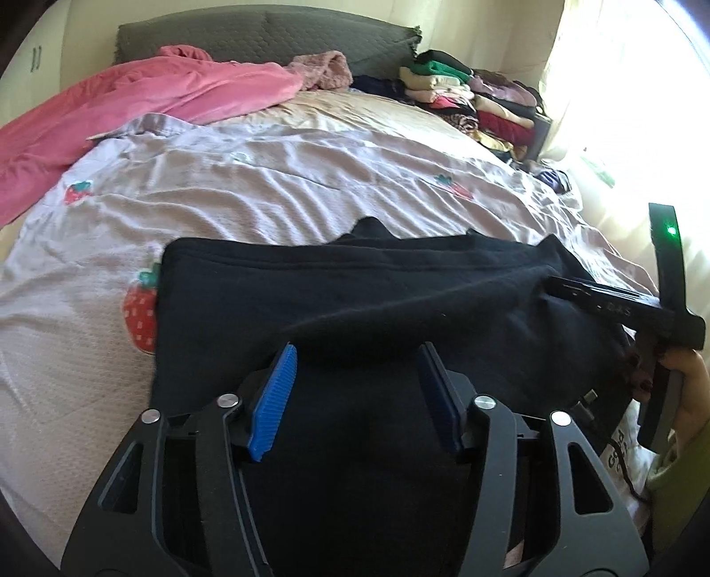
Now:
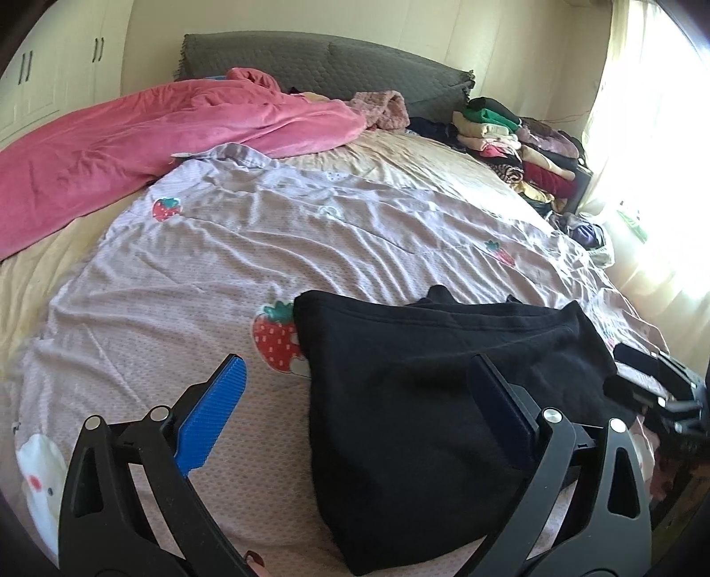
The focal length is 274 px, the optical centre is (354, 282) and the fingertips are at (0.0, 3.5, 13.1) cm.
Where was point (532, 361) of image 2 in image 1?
[510, 305]
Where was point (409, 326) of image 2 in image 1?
[315, 271]
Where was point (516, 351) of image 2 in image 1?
[486, 293]
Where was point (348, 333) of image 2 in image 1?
[213, 288]
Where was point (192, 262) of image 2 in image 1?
[84, 239]
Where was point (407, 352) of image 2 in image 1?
[308, 310]
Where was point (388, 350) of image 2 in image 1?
[275, 308]
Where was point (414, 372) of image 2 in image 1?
[320, 338]
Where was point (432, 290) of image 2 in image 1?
[359, 224]
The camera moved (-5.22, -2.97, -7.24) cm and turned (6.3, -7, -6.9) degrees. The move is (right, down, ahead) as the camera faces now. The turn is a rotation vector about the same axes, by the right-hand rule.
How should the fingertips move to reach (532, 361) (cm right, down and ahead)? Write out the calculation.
Same point in image 1: (510, 305)
Lens distortion: too large to triangulate
Depth by eye: about 23.9 cm
Right of the camera: about 19.1 cm
Down from the camera: about 8.5 cm
Offset = (right, down, depth) - fingertips = (19.1, 8.5, 23.9) - (0.0, 3.5, 13.1) = (19.1, 5.0, 10.8) cm
If I closed now, would that point be between the fingertips? no
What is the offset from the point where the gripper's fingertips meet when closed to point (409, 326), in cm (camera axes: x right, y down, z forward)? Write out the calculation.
Same point in image 1: (315, 271)
Lens distortion: small
Without the rotation = (315, 271) rotated by (-6.3, 7, 6.9) degrees = (348, 299)
Shift in x = 348 - 409 = -61 px
Pixels from centre = 348 - 354 = -6 px
Depth = (focal length * move right - pixels from centre * move ahead) / shift = (274 * (-5.22) - (-6) * (-7.24)) / (-61) = (-1430.28 - 43.44) / (-61) = -1473.72 / (-61) = 24.2 cm
Right of the camera = (x - centre x) * depth / focal length = (409 - 354) * 24.2 / 274 = 4.9 cm
Down from the camera = (y - centre y) * depth / focal length = (326 - 282) * 24.2 / 274 = 3.9 cm
Offset = (right, down, depth) - fingertips = (4.9, 3.9, 24.2) - (0.0, 3.5, 13.1) = (4.9, 0.4, 11.1) cm
If I closed now, would that point be between the fingertips? no
